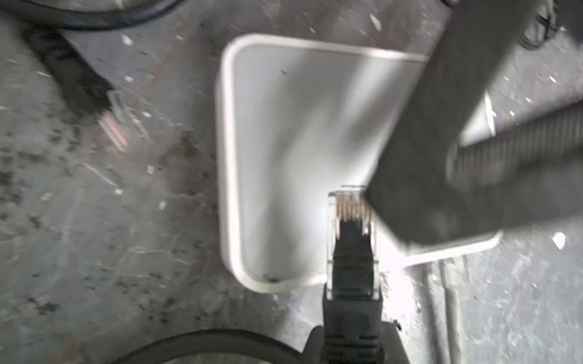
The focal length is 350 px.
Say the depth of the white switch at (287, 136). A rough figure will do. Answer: 11cm
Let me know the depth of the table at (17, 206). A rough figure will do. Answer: 12cm
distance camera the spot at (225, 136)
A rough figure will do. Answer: 10cm
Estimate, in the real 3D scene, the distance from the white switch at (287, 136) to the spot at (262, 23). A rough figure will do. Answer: 6cm
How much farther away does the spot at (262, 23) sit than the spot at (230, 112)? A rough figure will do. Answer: 4cm
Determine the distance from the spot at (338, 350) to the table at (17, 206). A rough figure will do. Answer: 10cm
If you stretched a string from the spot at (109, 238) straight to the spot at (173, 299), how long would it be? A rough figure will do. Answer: 3cm
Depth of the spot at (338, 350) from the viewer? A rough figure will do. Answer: 8cm
